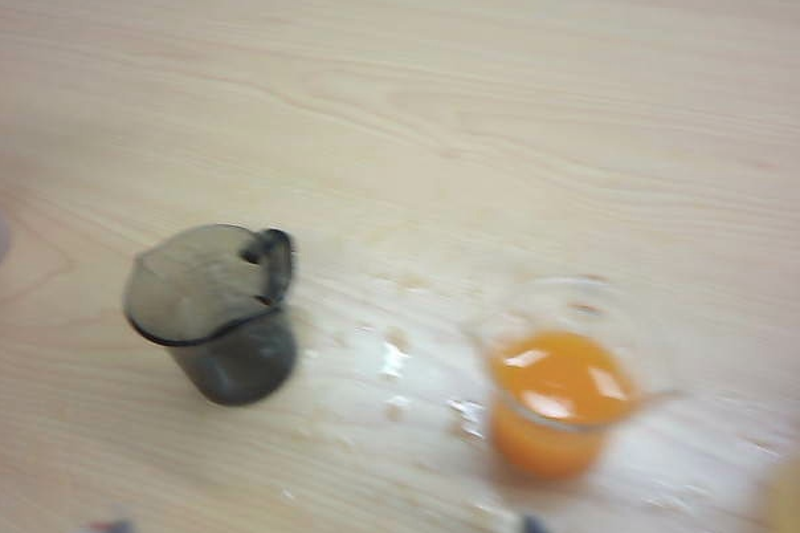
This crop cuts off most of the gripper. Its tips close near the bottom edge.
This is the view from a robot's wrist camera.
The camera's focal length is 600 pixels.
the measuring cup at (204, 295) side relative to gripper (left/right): left
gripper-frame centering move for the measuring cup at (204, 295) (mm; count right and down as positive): -68, 48
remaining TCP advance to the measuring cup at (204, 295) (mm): 147
